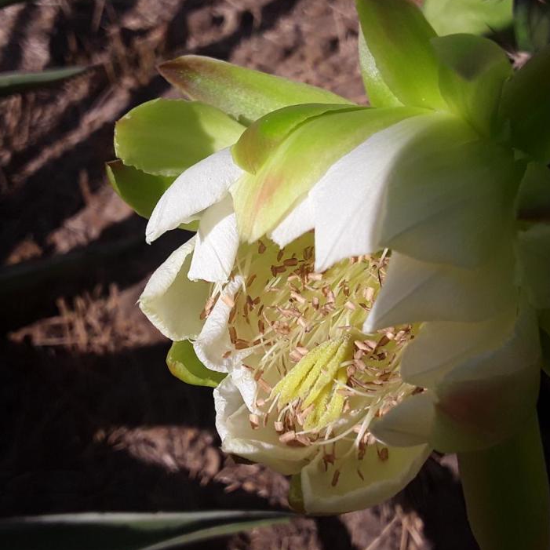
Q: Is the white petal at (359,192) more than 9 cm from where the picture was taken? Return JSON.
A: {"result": true}
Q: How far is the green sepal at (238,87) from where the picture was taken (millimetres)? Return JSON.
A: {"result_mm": 227}
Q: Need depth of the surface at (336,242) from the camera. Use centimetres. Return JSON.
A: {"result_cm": 19}
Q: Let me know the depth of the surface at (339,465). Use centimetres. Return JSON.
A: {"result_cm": 22}
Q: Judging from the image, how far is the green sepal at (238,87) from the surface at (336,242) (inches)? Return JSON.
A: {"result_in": 2}
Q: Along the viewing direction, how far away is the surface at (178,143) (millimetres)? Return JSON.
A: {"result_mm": 229}
